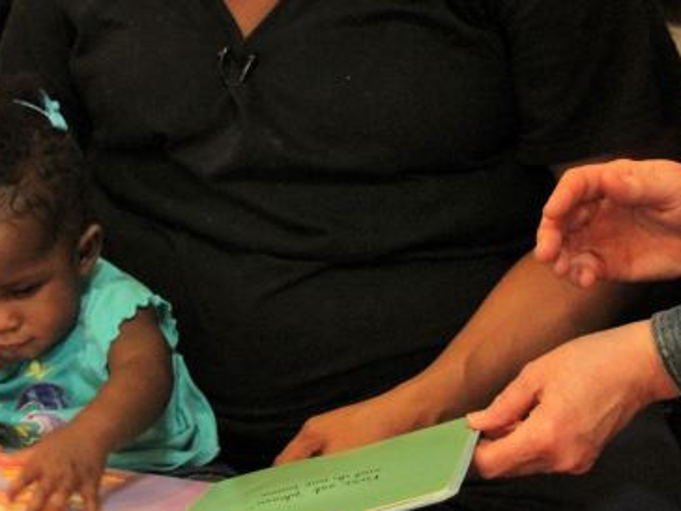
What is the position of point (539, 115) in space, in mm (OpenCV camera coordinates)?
(157, -111, 1313)

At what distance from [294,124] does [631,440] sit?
38cm

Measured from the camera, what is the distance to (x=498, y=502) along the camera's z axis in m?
1.33

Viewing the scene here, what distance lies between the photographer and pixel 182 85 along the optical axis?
135 centimetres

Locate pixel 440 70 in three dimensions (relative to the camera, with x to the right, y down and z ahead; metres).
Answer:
(0.08, -0.15, 1.32)

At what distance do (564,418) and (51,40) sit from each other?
0.57 m

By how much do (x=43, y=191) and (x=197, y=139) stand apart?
0.15 meters

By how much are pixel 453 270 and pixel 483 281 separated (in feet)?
0.09

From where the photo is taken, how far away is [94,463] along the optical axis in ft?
3.96

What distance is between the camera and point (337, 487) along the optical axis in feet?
3.54

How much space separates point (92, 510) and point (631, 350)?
0.39m

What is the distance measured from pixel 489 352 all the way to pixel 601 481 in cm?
14

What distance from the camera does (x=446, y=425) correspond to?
3.77 ft

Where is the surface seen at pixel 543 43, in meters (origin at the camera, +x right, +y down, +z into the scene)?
(0.16, -0.16, 1.29)

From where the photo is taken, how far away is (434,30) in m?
1.32

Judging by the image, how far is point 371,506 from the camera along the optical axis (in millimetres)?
1005

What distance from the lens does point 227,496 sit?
1.18 m

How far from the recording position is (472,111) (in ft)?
4.37
